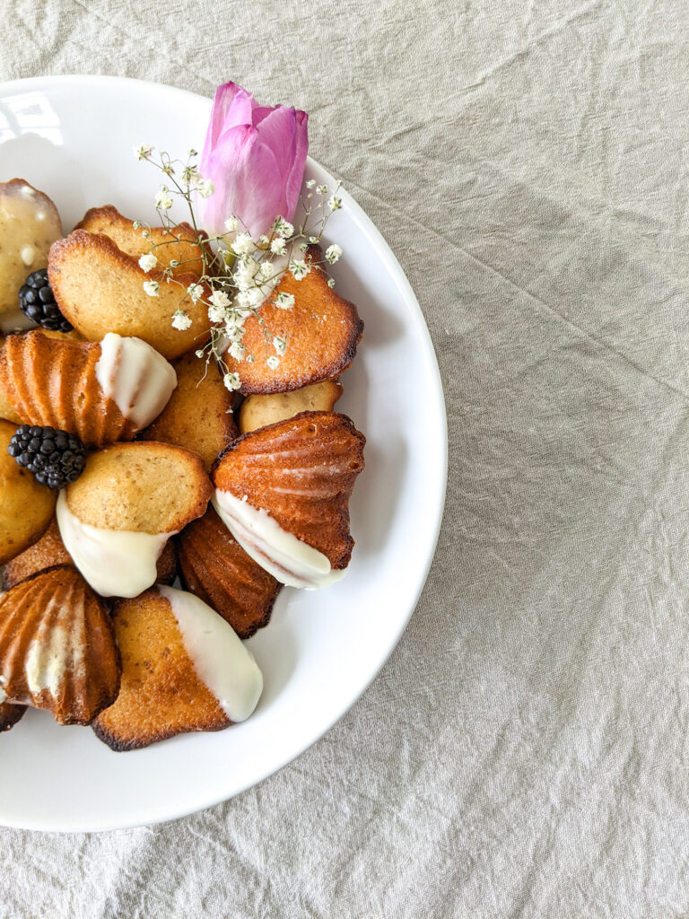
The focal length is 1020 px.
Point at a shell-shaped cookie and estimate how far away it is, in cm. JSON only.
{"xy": [176, 672], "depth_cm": 37.8}
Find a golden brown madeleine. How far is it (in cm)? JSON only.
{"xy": [121, 296], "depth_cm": 36.6}
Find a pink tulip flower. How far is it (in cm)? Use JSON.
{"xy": [253, 161], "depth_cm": 35.4}
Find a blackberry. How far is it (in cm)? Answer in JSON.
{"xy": [47, 454], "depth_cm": 35.4}
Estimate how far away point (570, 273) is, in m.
0.45
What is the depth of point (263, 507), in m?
0.37
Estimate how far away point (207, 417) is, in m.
0.39
